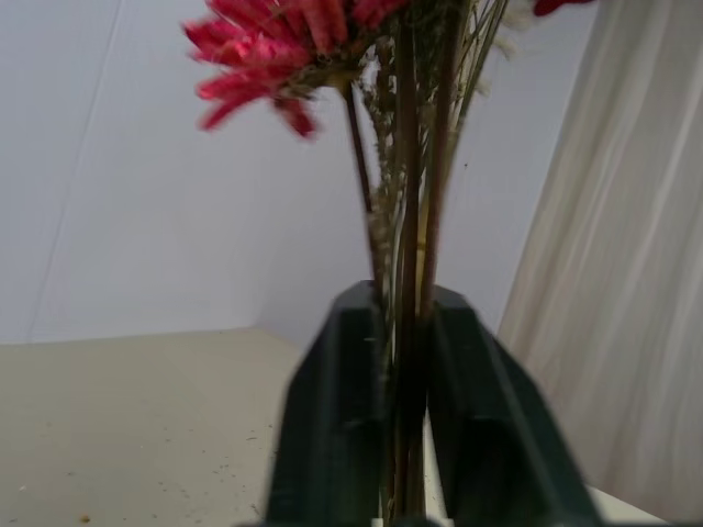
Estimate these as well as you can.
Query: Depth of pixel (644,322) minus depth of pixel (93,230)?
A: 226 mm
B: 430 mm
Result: B
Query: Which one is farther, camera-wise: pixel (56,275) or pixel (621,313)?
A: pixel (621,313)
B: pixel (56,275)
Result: A
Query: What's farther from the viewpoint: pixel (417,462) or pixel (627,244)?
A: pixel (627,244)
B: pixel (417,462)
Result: A
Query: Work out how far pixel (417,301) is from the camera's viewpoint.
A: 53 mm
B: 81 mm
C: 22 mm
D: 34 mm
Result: B
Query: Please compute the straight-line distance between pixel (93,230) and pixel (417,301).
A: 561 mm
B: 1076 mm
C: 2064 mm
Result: A
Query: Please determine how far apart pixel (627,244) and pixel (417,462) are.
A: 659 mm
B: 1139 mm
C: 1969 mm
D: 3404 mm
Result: B
